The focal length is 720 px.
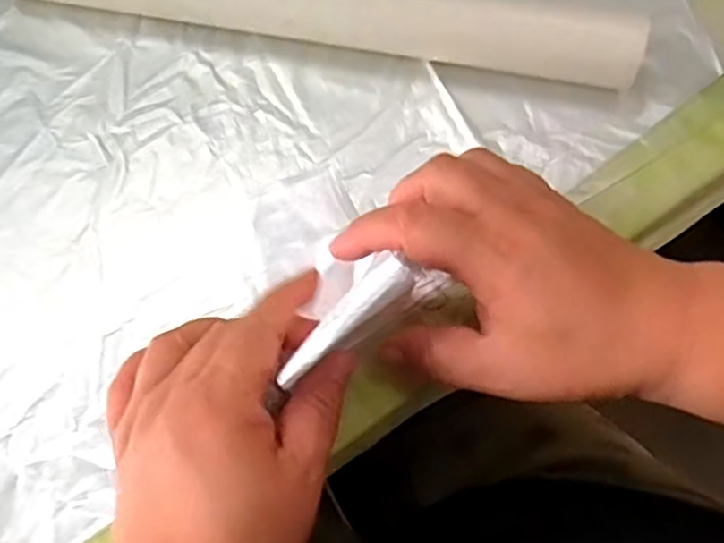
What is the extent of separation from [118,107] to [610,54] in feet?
0.89

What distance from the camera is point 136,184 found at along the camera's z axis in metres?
0.39

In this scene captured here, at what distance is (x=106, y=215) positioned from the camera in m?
0.38

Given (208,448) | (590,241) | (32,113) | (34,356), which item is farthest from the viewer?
(32,113)

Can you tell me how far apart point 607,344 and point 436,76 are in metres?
0.19

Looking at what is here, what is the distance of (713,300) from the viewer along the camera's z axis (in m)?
0.28

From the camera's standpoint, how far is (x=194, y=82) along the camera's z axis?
40.4 centimetres

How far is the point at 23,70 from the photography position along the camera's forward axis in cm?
40.8

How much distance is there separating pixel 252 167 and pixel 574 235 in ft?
0.58

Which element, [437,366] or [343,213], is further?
[343,213]

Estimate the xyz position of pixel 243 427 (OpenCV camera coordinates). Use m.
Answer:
(-0.046, 0.061, 0.280)

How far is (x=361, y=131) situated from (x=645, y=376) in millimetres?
198

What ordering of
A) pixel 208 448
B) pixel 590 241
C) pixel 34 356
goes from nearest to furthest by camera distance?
pixel 208 448 → pixel 590 241 → pixel 34 356

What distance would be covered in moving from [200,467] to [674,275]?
0.20 m

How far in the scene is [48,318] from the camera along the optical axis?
0.36 metres

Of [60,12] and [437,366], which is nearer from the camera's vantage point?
[437,366]

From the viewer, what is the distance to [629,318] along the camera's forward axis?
0.922 ft

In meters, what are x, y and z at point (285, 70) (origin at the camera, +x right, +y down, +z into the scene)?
(-0.044, -0.115, 0.406)

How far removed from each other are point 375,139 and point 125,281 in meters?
0.15

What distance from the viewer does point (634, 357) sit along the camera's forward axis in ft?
0.92

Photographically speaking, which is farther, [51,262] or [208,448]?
[51,262]

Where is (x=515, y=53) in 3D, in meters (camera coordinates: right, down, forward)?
(0.084, -0.120, 0.390)

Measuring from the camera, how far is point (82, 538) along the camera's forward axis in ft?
1.10
